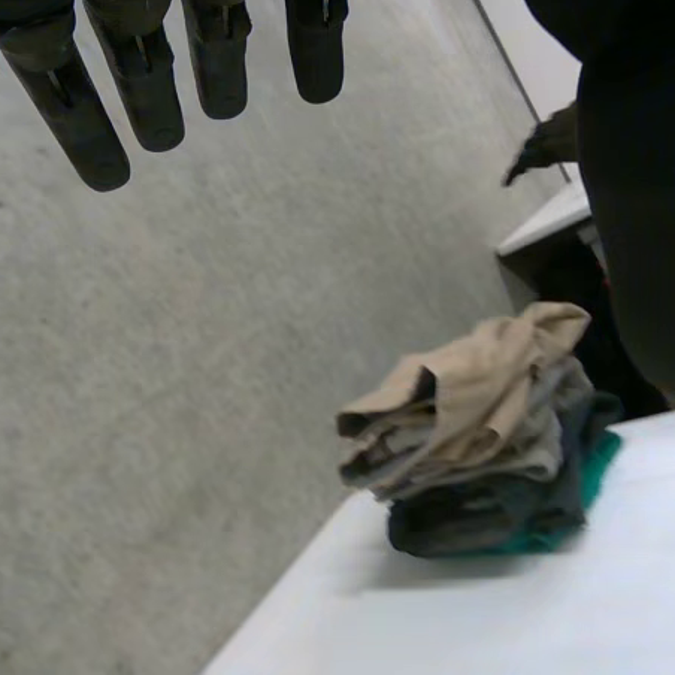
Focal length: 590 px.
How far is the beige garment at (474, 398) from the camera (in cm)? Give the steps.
Actual size ≈ 10.0 cm
Edge pixels: (450, 343), (499, 451)
Apparent size = √((499 - 450)² + (451 - 343)²) = 119 px
Distance from the camera = focal length · actual size / apparent size = 590 · 10.0 / 119 = 49.6 cm
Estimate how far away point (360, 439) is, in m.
0.579
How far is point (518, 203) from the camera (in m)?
2.026
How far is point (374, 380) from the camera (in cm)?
109.8
